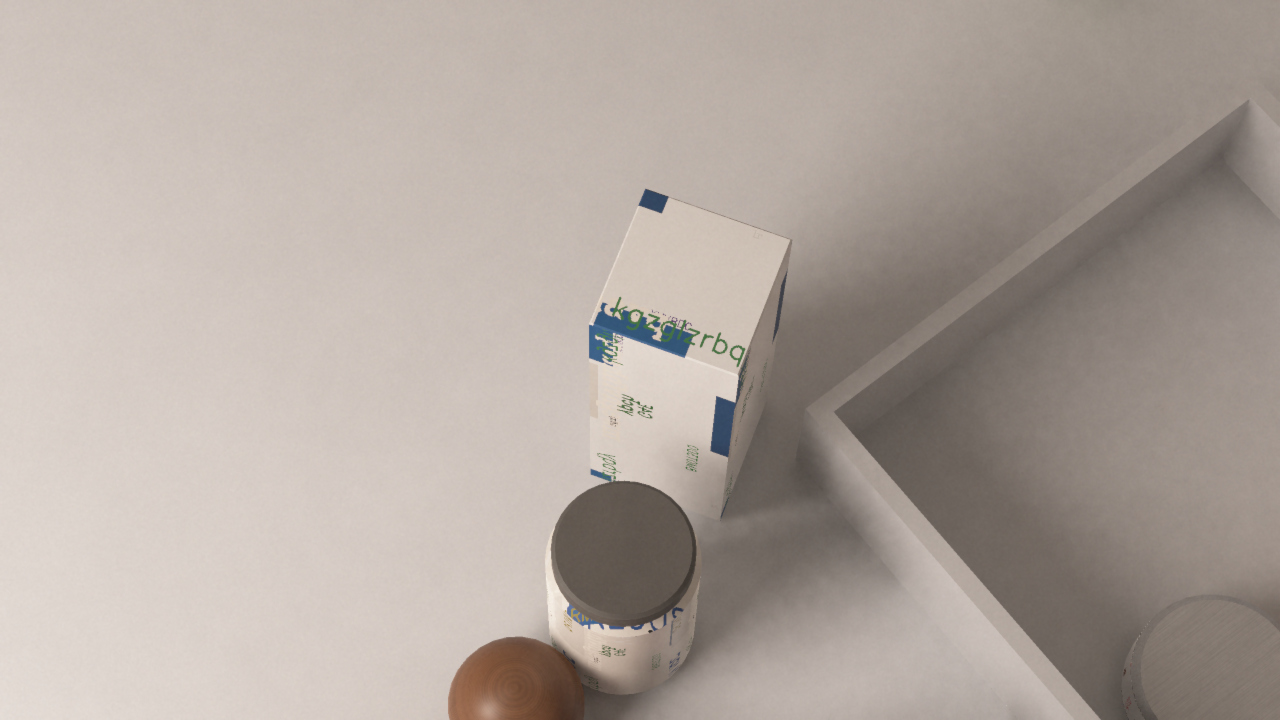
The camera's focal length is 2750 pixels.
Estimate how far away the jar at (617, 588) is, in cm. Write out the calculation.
True size ≈ 7.0 cm
Edges: (547, 588), (698, 588)
Size in pixels = 698 − 547 = 151 px
Depth = focal length × true size / size in pixels = 2750 × 7.0 / 151 = 127.5 cm
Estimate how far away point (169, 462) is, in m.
1.417
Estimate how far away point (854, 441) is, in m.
1.347
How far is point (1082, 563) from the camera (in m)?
1.401
